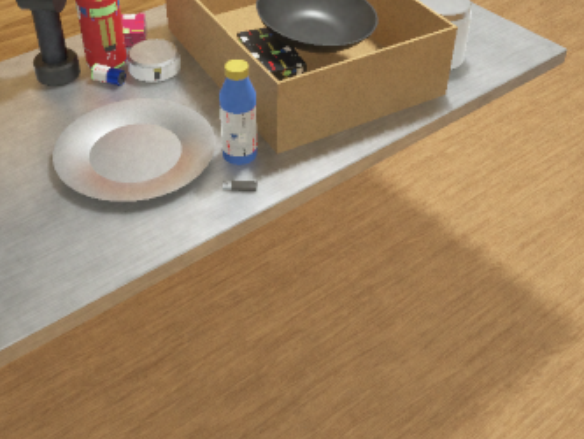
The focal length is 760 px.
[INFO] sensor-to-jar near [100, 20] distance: 113.7 cm
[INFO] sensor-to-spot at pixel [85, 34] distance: 116.1 cm
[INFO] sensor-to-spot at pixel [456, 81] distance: 120.4 cm
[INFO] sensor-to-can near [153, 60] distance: 117.4 cm
